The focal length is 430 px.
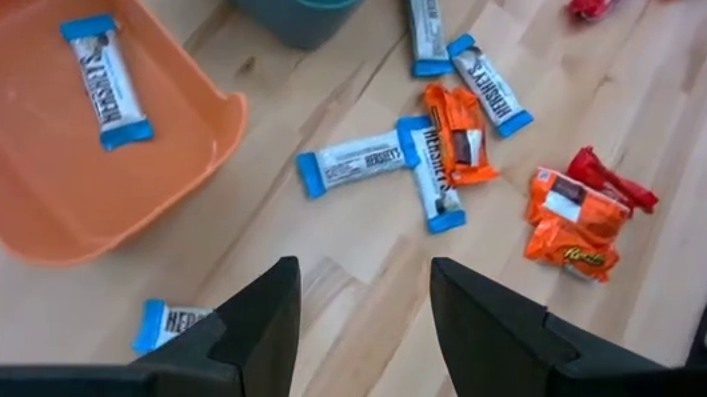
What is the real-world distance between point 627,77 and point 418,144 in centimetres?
24.3

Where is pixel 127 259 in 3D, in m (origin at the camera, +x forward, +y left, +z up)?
(0.282, 0.153, -0.041)

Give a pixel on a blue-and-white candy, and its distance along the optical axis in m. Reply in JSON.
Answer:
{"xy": [171, 319], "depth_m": 0.275}

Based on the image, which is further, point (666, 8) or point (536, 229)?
point (666, 8)

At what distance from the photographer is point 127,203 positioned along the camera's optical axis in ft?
0.931

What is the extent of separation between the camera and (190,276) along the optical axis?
291 mm

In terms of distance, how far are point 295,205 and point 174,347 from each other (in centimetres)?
26.0

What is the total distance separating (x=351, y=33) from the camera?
36.0 centimetres

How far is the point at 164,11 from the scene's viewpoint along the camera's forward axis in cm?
32.0

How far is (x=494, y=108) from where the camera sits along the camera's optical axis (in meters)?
0.373

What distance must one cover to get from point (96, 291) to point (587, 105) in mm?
436

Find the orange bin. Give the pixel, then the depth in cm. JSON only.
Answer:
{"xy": [18, 129], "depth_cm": 27.3}

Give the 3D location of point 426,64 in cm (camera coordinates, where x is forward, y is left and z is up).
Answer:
(36.5, -6.0, 11.2)

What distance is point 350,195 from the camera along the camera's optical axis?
33.4 centimetres

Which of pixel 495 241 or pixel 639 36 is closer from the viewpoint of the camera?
pixel 495 241

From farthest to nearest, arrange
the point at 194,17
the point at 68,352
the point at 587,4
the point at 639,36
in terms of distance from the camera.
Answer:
1. the point at 639,36
2. the point at 587,4
3. the point at 194,17
4. the point at 68,352

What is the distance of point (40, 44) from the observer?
11.26 inches

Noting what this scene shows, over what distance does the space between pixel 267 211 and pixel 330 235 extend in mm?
50

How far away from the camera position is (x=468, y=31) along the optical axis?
39.3cm
